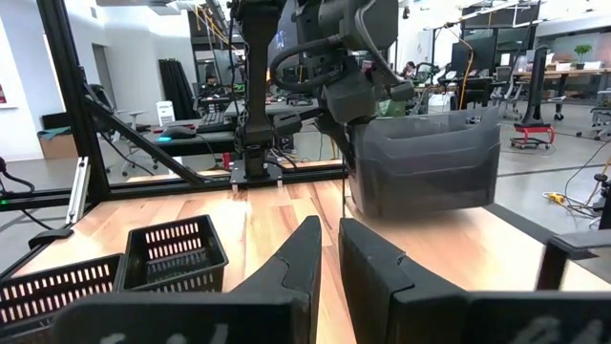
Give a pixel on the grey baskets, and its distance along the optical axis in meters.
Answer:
(426, 163), 0.428 meters

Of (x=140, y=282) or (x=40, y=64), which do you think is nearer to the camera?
(x=140, y=282)

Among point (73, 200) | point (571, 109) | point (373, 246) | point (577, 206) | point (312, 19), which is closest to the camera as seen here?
point (373, 246)

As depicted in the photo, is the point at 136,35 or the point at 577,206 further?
the point at 136,35

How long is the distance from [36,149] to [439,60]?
5.539 metres

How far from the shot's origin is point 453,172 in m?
0.438

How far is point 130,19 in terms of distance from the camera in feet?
13.408

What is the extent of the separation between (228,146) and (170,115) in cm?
192.0

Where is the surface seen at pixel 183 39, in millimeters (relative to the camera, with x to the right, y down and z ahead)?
(-1625, -1832, 4222)

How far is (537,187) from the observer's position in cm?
274.0

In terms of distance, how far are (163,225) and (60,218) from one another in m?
0.328

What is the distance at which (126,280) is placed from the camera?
33.5cm

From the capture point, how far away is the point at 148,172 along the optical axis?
803 mm

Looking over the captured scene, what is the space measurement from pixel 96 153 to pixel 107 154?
0.332ft

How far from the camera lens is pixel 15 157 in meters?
3.837

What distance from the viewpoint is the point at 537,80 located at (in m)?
3.600

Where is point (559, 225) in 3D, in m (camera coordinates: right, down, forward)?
(1.756, 0.356, 2.094)

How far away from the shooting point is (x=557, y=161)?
342.2 cm
